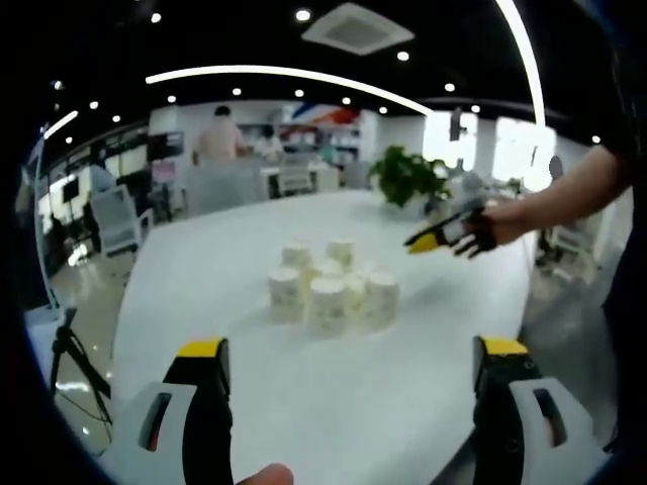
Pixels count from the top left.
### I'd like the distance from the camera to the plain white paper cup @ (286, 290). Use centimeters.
Around 31.8 cm

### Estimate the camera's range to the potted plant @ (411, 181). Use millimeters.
Around 799 mm

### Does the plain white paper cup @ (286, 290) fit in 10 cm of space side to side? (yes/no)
Yes

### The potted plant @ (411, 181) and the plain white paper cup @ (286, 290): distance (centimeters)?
Around 68.1 cm

